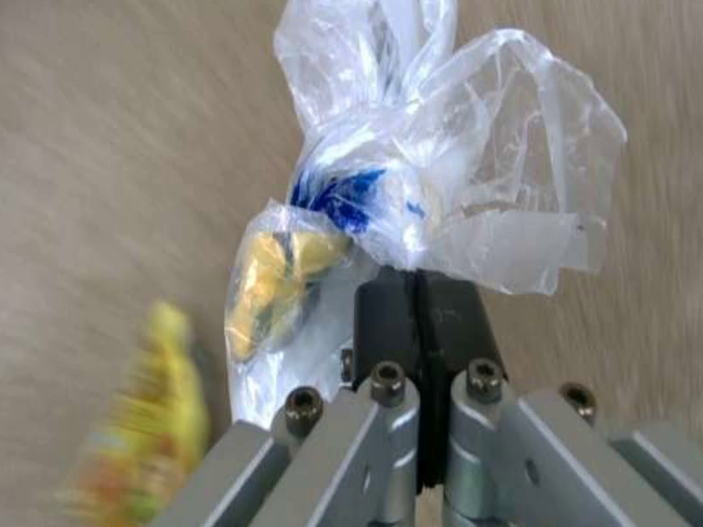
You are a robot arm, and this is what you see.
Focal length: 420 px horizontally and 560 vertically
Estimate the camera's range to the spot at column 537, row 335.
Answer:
It's roughly 20.7 cm from the lens.
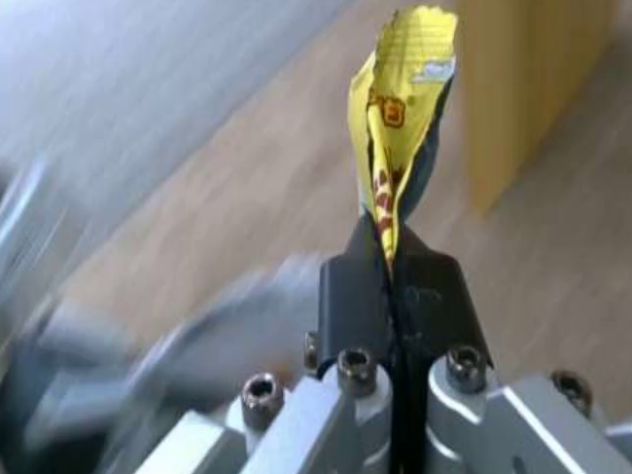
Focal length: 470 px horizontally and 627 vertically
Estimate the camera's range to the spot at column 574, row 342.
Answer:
It's roughly 52.7 cm from the lens.
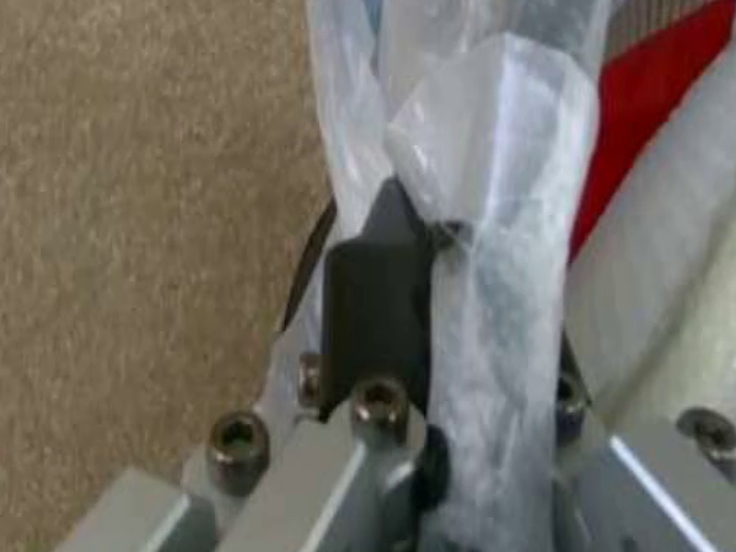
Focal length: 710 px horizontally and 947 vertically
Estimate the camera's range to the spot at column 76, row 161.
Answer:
It's roughly 37.8 cm from the lens.
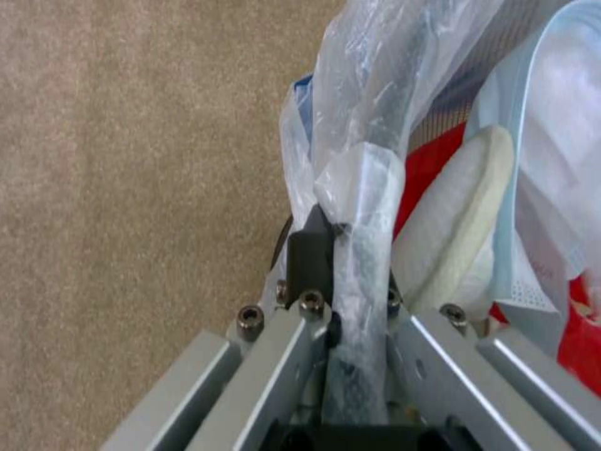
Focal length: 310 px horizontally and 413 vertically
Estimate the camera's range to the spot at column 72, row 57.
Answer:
It's roughly 42.3 cm from the lens.
